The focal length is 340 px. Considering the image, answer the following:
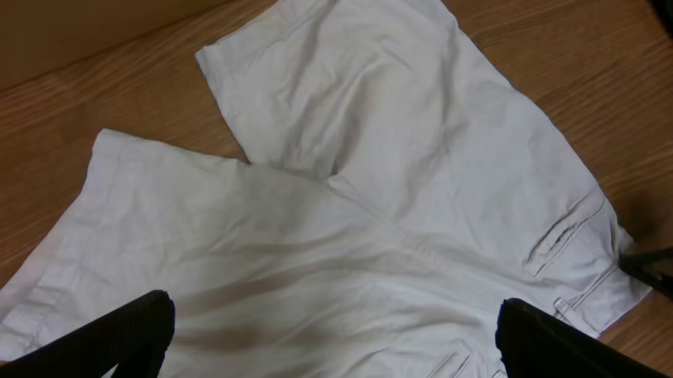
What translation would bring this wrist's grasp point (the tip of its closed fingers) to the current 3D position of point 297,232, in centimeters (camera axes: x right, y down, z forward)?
(-4.5, 1.3, 28.5)

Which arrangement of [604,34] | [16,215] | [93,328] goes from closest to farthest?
[93,328], [16,215], [604,34]

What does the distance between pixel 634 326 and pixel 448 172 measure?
0.939 ft

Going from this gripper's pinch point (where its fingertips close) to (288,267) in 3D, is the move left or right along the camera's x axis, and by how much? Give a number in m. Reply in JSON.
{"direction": "left", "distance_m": 0.053}

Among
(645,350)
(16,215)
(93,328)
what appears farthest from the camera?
(645,350)

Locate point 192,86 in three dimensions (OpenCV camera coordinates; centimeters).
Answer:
(-16.5, -11.8, 38.6)

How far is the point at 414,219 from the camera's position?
0.391m

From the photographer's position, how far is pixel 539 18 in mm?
426

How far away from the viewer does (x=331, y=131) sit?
393 millimetres

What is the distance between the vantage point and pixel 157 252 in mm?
367

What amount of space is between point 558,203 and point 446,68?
21.1 centimetres

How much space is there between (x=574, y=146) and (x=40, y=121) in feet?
2.026

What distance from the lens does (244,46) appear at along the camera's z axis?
0.394 meters

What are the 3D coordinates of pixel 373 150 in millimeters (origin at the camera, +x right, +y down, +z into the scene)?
(41, -46, 395)

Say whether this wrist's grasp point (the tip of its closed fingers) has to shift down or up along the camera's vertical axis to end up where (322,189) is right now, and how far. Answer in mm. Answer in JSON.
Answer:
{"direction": "up", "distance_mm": 34}

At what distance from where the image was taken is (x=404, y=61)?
0.407 meters

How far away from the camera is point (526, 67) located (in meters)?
0.419

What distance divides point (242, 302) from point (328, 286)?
3.74 inches

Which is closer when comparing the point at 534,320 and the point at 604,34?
the point at 534,320

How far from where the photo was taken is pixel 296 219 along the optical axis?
1.251 feet

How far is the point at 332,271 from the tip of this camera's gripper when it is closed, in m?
0.290

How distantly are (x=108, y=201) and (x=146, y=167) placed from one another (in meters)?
0.054

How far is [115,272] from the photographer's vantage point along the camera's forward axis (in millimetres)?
362

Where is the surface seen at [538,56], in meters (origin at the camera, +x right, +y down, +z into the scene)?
(0.250, -0.167, 0.421)

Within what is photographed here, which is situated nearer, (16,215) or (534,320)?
(534,320)

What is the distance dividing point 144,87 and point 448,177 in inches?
14.24

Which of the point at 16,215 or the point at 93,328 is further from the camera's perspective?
the point at 16,215
